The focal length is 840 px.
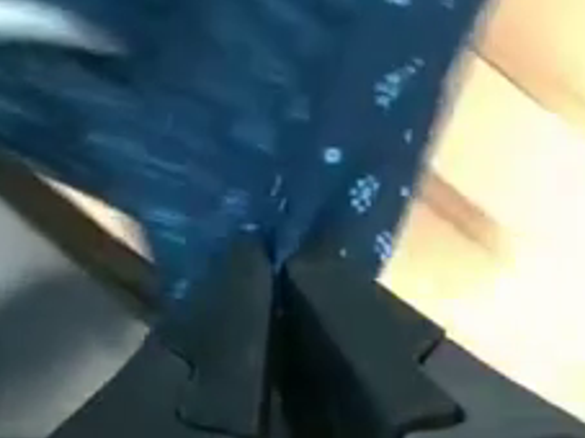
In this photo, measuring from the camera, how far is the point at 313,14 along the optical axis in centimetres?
24.5

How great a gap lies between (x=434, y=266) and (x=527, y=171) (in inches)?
1.66

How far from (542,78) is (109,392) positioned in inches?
7.92

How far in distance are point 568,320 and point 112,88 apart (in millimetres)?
160

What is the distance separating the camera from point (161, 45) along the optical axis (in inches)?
10.36

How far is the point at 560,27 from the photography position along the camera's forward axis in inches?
9.22

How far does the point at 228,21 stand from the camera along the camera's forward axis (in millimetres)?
255

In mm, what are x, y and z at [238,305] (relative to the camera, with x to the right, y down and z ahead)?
(-6, 8, 83)

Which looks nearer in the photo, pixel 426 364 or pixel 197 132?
pixel 426 364

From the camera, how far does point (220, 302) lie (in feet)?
0.27

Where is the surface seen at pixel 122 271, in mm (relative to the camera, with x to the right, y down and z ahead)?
(-62, 19, 301)

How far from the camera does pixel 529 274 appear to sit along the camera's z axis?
264 millimetres

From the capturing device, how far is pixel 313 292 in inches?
3.43

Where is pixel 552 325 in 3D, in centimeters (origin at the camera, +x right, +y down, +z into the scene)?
(7.8, 3.1, 26.8)

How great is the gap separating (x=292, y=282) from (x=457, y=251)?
184 millimetres

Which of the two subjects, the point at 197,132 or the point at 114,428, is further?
the point at 197,132

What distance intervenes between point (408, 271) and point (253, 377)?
20.9cm

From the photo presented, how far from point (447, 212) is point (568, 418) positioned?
7.88 inches

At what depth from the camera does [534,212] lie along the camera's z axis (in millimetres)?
256

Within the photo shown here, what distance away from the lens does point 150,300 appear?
0.987 ft
